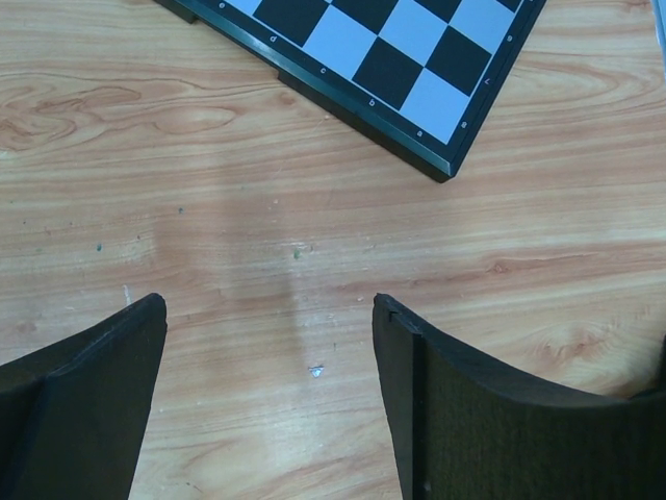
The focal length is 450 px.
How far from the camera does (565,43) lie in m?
0.31

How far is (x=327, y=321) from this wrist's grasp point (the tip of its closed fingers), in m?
0.10

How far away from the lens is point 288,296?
243 mm

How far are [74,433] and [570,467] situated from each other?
80 mm

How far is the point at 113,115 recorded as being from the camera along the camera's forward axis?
0.744 feet

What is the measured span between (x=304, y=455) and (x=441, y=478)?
17.0 centimetres

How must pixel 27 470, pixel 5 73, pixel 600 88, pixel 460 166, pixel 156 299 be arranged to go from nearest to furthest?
pixel 27 470 → pixel 156 299 → pixel 5 73 → pixel 460 166 → pixel 600 88

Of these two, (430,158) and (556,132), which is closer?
(430,158)

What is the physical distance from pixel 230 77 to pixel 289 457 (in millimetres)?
210

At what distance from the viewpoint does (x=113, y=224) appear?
0.730ft

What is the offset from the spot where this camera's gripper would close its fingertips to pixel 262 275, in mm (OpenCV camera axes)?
(-17, -5, 93)

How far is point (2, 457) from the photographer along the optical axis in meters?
0.06

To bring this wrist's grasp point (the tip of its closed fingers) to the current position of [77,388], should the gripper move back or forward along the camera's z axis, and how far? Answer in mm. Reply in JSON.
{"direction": "back", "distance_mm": 67}

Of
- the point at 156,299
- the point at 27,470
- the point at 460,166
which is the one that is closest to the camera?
the point at 27,470

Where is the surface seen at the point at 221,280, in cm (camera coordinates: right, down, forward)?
(-6.0, 1.6, 23.5)

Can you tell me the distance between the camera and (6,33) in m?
0.22

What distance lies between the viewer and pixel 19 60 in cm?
21.6

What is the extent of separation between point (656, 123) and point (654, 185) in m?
0.04

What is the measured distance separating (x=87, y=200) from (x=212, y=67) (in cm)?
10.0

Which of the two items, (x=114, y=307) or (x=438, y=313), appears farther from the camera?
(x=438, y=313)

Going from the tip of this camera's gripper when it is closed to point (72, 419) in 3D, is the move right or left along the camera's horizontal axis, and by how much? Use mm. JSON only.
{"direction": "left", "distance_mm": 27}

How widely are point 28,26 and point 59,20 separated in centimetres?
1.6

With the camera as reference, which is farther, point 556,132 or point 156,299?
point 556,132

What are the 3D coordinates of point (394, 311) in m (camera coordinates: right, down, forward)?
(0.016, 0.017, 0.125)

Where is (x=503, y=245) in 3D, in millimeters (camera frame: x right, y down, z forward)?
(101, -3, 281)

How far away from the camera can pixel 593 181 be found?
0.30 m

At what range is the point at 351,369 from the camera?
24.9cm
